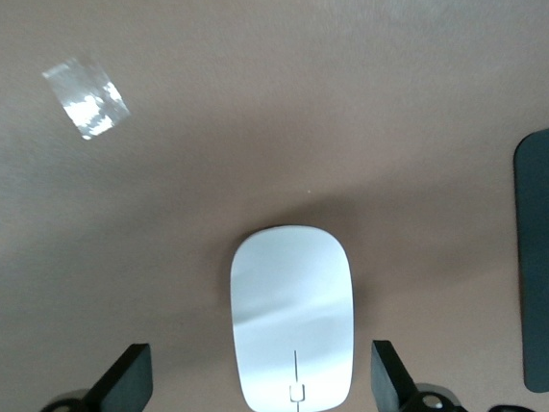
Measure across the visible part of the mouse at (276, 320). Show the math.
Physical size ~ 5.9 cm
Edge pixels: (233, 320), (353, 320)
Size in the image = 353 - 233 = 120 px
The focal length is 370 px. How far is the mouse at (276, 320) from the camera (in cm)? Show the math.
Distance from the camera = focal length * physical size / size in the image = 370 * 5.9 / 120 = 18.2 cm
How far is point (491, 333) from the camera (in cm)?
20.8
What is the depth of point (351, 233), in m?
0.185
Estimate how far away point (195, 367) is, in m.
0.205
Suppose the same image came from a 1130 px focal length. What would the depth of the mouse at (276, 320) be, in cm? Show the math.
Distance from the camera = focal length * physical size / size in the image = 1130 * 5.9 / 120 = 55.6 cm
